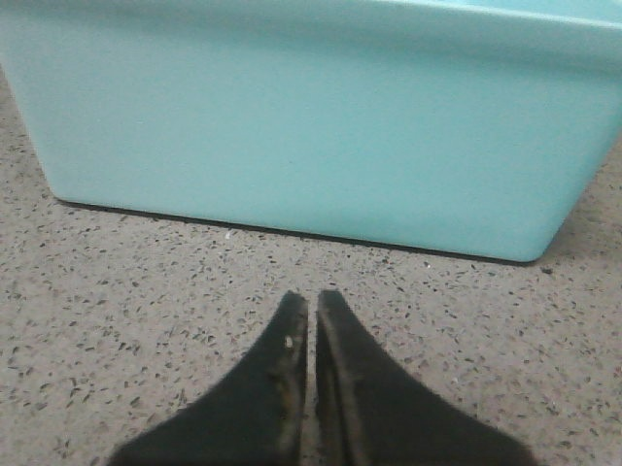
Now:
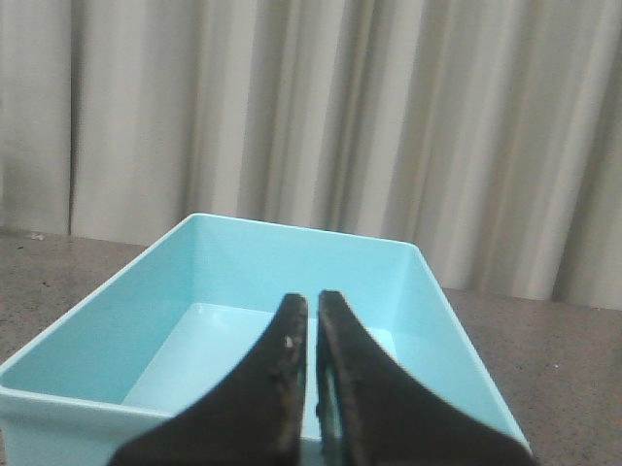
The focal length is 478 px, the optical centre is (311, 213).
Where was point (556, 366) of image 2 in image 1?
out of view
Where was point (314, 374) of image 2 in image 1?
moved
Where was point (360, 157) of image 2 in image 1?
out of view
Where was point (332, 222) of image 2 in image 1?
out of view
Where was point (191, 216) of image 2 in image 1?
out of view
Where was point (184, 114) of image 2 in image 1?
out of view
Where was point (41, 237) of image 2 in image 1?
out of view
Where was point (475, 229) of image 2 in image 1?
out of view
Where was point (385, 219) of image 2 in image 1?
out of view
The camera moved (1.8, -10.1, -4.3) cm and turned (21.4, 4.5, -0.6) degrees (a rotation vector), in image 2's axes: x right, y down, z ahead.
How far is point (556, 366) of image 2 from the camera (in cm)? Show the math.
Match in image 1: out of view, so can't triangulate
Depth ≈ 53.0 cm
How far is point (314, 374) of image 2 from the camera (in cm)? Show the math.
Match in image 1: it moved, so can't triangulate
Depth ≈ 10.4 cm
